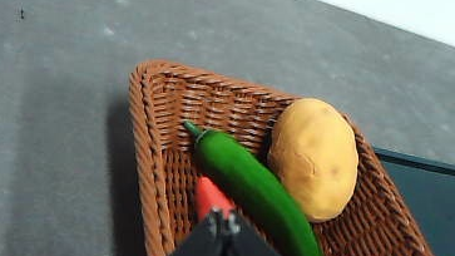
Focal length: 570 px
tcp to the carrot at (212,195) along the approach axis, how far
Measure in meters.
0.204 meters
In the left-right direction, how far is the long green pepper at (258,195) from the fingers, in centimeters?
right by 2.3 centimeters
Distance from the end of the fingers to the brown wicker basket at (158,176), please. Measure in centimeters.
17.6 centimeters
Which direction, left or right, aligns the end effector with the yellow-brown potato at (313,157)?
right
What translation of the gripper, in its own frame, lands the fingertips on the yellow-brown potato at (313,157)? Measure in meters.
right by 0.061 meters, down by 0.092 meters and forward by 0.237 meters
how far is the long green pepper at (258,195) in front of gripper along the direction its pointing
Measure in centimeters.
22.3 centimeters
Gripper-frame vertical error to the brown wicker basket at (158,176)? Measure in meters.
down by 0.067 meters
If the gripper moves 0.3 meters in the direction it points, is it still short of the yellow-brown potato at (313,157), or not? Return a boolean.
false
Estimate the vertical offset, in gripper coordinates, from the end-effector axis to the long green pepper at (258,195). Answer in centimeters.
down by 11.3 centimeters
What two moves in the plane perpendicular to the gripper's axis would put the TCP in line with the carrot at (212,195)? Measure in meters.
left by 0.007 meters and down by 0.103 meters
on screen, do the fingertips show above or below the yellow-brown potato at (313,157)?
below
